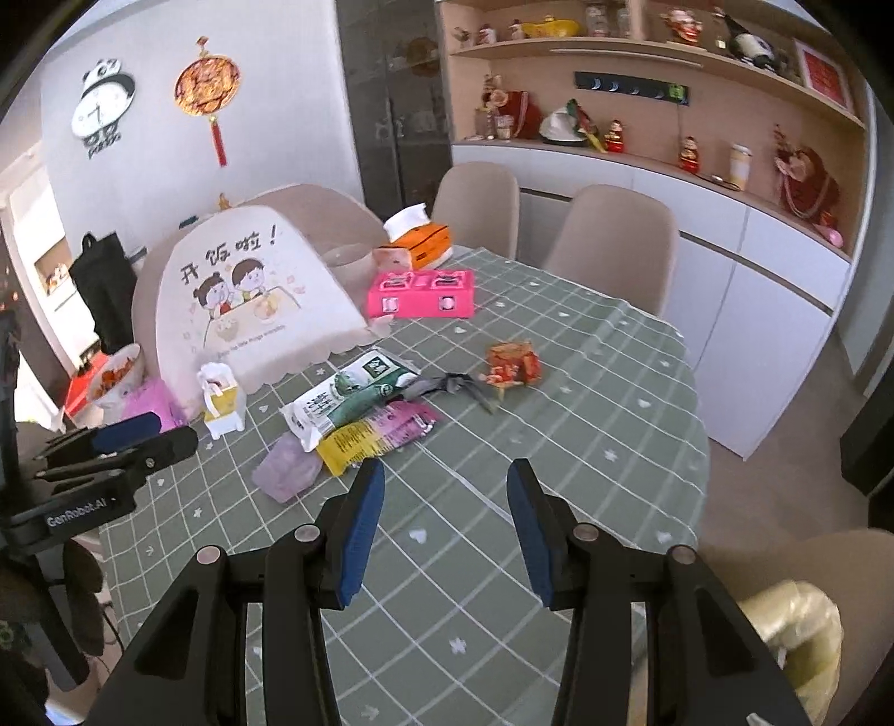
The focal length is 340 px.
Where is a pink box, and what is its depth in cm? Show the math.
Position in the image: (420, 293)
Endpoints: (367, 293), (473, 293)
Span in pixels = 473 - 367 = 106 px
Actual span ≈ 17.2 cm
Distance = focal length * actual span / span in pixels = 340 * 17.2 / 106 = 55.2 cm
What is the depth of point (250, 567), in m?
0.06
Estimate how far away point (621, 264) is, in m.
0.85
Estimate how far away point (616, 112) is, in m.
0.92
